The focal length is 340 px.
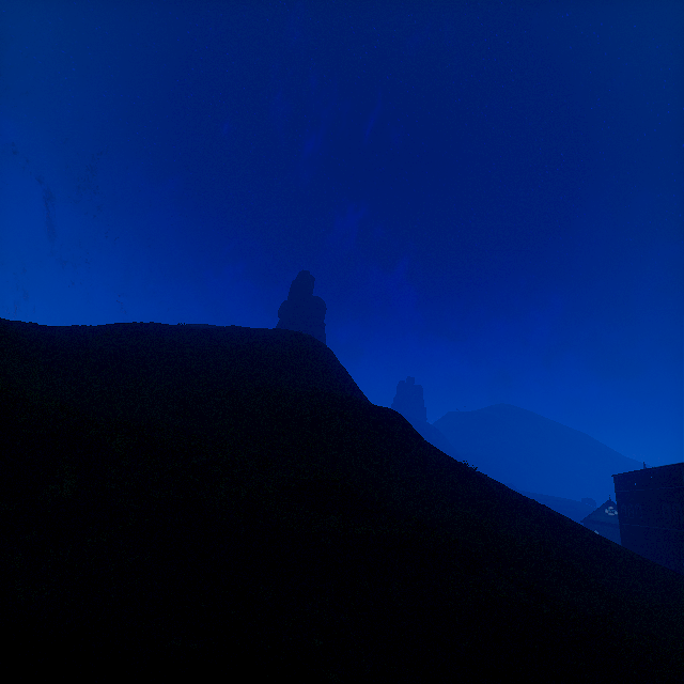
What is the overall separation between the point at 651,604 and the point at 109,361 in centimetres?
3694

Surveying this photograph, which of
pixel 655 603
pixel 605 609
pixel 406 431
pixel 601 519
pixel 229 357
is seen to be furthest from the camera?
pixel 601 519

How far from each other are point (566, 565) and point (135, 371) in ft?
102

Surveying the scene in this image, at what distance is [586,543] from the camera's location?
2486cm

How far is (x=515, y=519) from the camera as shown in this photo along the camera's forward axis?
24.7 meters

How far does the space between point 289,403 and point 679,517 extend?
41449mm

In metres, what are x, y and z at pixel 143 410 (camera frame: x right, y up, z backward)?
(-11.31, -3.93, -19.52)

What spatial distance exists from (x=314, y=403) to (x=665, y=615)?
22.1 metres

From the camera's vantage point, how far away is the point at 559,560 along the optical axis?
801 inches

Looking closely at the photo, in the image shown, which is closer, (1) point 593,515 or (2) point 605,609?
(2) point 605,609

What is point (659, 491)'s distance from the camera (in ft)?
124

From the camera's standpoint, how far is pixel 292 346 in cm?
4247

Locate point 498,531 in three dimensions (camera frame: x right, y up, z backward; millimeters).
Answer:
(10022, -12142, -21891)

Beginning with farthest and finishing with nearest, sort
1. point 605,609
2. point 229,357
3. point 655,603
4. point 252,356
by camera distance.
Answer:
point 252,356 > point 229,357 > point 655,603 > point 605,609

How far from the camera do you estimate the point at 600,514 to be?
240ft

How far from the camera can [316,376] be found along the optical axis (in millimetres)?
39500

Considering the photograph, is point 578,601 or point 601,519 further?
point 601,519

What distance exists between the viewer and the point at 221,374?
29000 millimetres

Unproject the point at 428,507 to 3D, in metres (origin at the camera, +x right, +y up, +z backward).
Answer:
(5.99, -11.49, -23.80)

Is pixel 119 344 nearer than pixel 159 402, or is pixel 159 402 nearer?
pixel 159 402

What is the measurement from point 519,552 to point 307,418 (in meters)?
14.6

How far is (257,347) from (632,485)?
50.0 m

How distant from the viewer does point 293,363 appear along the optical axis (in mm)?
39250
